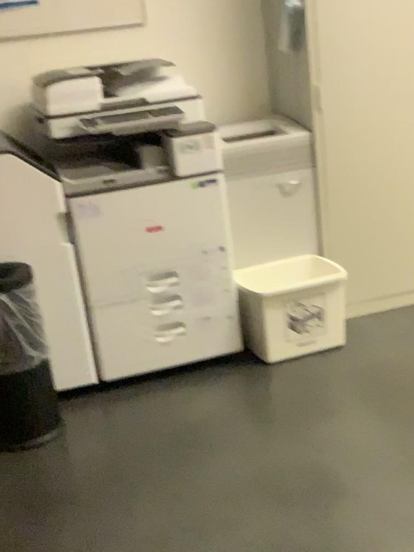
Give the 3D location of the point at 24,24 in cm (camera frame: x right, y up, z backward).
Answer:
(-71, 98, -360)

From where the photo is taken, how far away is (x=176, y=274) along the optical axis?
130 inches

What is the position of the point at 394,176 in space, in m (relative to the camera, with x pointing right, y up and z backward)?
(0.77, 0.41, -3.64)

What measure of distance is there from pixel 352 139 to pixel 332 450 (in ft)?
4.49

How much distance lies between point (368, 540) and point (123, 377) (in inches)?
53.8

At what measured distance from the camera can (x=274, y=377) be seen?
131 inches

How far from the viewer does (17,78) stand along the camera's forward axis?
365cm

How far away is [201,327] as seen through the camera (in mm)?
3405

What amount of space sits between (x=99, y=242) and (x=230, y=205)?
0.53 m

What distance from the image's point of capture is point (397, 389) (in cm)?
309

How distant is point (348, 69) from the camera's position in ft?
11.4

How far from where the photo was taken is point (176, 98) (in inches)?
134

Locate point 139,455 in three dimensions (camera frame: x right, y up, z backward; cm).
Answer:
(-22, -60, -290)

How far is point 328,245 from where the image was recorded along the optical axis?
12.0 feet

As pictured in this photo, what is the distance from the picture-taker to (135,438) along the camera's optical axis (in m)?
3.01

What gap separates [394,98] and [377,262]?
2.21ft
